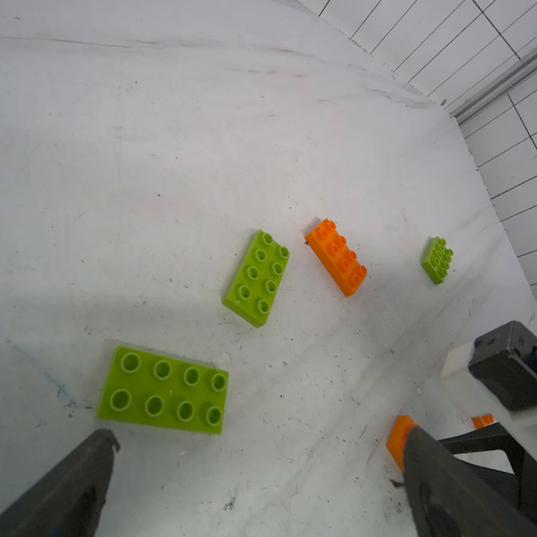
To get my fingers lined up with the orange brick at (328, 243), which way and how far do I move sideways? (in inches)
right by 3 inches

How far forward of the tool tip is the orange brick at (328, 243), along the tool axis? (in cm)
around 19 centimetres

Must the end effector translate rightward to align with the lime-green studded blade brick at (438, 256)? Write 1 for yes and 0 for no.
1

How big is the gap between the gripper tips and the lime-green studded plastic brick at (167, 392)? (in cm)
around 7 centimetres

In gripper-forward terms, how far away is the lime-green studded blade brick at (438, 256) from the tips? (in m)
around 0.28 metres

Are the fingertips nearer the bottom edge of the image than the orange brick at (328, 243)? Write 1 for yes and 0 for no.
1

